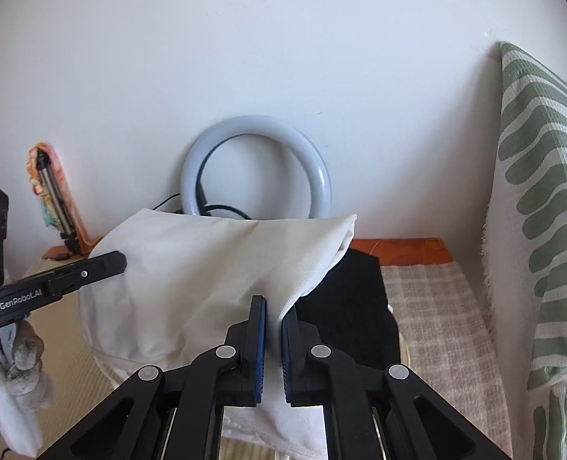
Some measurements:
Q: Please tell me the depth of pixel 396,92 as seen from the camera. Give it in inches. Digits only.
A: 13.0
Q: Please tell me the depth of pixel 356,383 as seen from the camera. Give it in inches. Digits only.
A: 2.4
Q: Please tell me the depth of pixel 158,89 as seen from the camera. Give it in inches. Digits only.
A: 13.7
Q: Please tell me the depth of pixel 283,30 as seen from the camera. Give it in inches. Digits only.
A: 11.5
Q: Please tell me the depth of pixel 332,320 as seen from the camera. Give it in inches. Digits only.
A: 9.8
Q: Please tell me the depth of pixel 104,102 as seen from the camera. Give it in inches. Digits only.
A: 14.0
